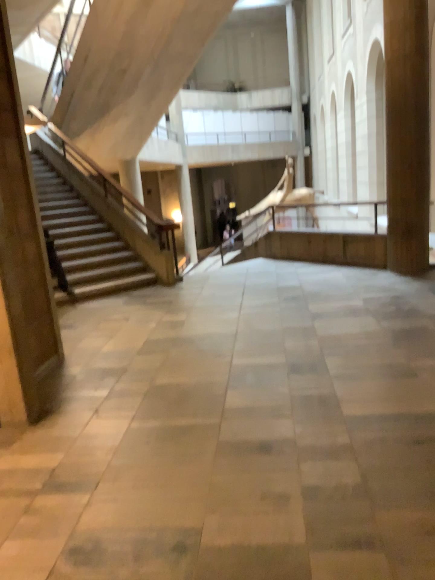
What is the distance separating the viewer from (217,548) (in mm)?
2055

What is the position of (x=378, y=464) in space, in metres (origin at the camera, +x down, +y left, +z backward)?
(0.94, -0.84, -2.52)

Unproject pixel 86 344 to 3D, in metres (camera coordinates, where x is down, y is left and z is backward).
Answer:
(0.60, 1.29, -4.80)

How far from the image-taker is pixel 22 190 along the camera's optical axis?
404 centimetres

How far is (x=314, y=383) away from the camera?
3.56 metres

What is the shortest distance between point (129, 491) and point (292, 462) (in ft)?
2.87

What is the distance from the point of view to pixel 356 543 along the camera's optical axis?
2.02 metres

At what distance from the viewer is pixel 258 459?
2.67 meters

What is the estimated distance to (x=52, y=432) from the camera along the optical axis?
316 centimetres

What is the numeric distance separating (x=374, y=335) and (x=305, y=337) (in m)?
0.61

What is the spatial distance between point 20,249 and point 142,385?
142cm

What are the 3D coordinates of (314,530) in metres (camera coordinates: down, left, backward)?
(1.07, -0.43, -2.11)

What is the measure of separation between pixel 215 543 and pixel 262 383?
1644mm

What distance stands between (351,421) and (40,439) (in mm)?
1951

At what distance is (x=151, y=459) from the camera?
2758mm

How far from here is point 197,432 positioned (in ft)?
9.90

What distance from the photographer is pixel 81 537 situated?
2195mm

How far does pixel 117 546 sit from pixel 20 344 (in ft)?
5.13
